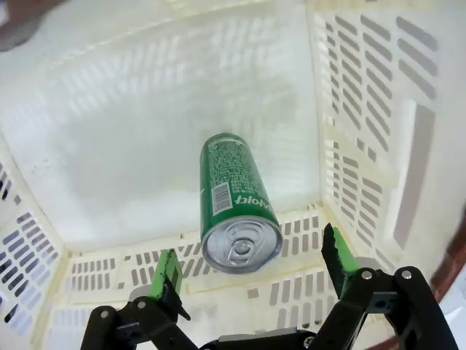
Check whether the width of the green can is under 25 mm.
Answer: Nope.
Can you tell how far the green can is from the camera?
Answer: 168 mm.
